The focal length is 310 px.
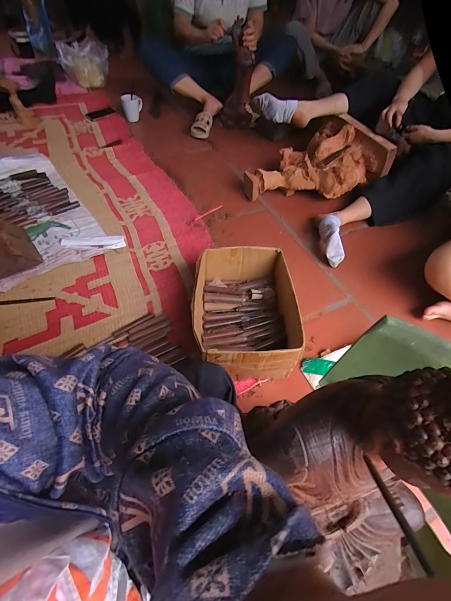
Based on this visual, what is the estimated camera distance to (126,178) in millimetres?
1256

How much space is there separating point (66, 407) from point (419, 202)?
1.314 metres

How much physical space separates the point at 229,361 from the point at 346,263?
592mm

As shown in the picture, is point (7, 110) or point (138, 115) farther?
point (138, 115)

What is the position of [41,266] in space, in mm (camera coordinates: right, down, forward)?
(-556, -104, 932)

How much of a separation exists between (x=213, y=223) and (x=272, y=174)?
296 millimetres

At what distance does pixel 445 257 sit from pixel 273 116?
823mm

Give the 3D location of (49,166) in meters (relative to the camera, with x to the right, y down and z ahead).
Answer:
(-0.676, -0.515, 1.187)

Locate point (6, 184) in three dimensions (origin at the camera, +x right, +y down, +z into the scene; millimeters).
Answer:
(-800, -425, 1129)

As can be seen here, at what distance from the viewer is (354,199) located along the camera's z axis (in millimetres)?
1158

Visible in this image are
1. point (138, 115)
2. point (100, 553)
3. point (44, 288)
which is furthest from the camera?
point (138, 115)

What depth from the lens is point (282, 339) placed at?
0.813 m

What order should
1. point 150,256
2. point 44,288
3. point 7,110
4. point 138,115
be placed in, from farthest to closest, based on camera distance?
1. point 138,115
2. point 7,110
3. point 150,256
4. point 44,288

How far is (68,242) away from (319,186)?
89.7 cm

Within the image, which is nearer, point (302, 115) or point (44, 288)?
point (44, 288)

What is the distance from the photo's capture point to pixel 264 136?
1.453 meters

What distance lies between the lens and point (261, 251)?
0.852 m

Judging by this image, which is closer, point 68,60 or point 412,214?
point 412,214

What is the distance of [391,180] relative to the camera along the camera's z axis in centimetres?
112.0

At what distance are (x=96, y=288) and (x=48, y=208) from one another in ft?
1.323

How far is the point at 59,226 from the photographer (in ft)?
3.414

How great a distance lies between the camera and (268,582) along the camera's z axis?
93 mm

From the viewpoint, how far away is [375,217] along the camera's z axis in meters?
1.141
